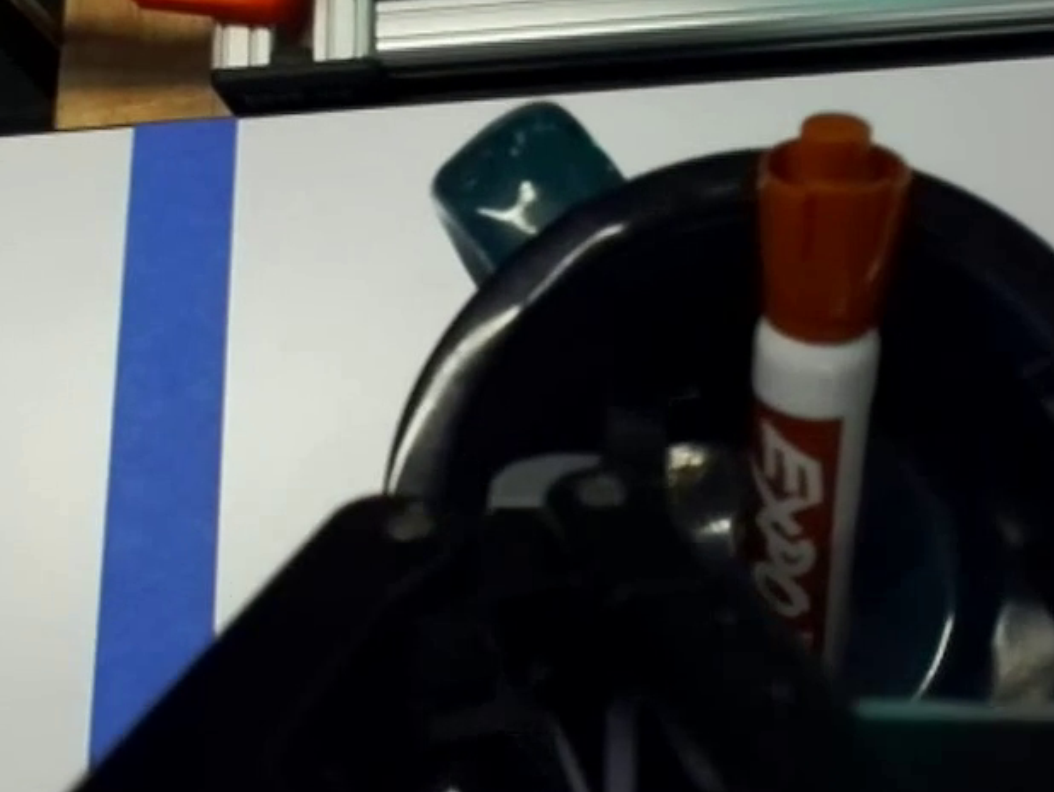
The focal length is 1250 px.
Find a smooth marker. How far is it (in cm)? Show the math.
Pixel: (833, 178)
Edges: (752, 379), (872, 396)
Span in pixels = √((872 − 752)² + (396 − 379)²) = 121 px
Real span ≈ 1.6 cm
Distance from the camera = focal length × real span ÷ span in pixels = 1250 × 1.6 ÷ 121 = 16.5 cm
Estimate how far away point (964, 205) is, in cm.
16.7
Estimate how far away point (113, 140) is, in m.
0.280
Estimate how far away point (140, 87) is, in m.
0.317
